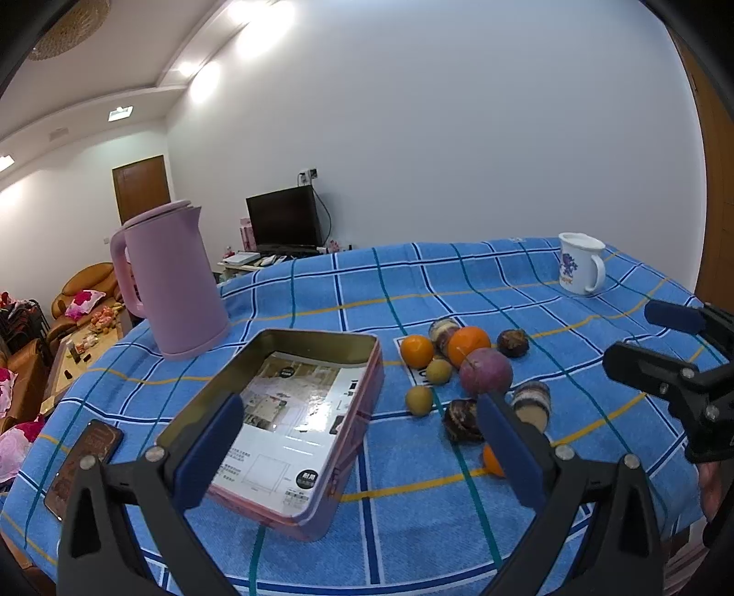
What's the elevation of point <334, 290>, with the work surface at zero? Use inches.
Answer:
0.6
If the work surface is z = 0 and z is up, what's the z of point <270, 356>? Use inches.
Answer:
0.0
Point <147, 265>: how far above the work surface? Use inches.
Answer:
5.8
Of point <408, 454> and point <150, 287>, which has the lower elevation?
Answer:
point <408, 454>
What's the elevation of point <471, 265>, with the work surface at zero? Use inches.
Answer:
1.0
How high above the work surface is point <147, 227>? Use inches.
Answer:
7.8
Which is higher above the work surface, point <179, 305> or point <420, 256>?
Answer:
point <179, 305>
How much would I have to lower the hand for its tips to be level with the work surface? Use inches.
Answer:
4.2
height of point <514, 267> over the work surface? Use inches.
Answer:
0.7
